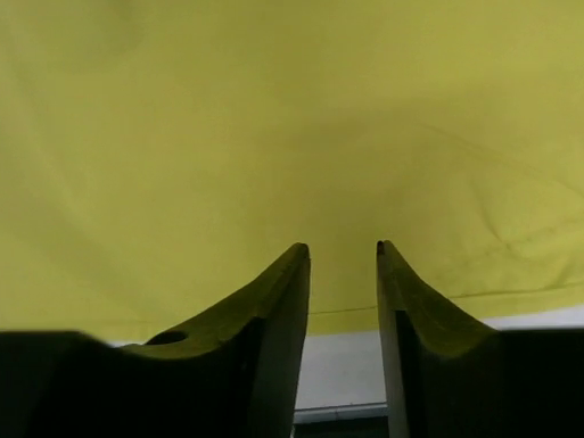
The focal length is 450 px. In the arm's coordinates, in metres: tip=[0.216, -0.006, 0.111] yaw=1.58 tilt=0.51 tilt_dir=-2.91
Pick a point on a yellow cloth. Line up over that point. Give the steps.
Yellow cloth: pixel (334, 87)
Where the gripper would land: (369, 168)
Offset right in the picture ≈ -0.017 m
Offset up in the picture ≈ 0.041 m
Picture right, in the arm's axes = (cos(yaw), sin(yaw)) = (cos(1.58), sin(1.58)) = (-0.009, 1.000)
Picture up, in the arm's axes = (-sin(yaw), cos(yaw)) = (-1.000, -0.009)
Move = offset right * picture right + offset up * picture up = -0.017 * (-0.009, 1.000) + 0.041 * (-1.000, -0.009) = (-0.041, -0.017) m
Goal = tip + move = (0.216, -0.006) + (-0.041, -0.017) = (0.175, -0.023) m
Length of the move = sqrt((-0.041)^2 + (-0.017)^2) = 0.044 m
Lined up before the move (within 0.02 m)? 0.044 >= 0.02, so no
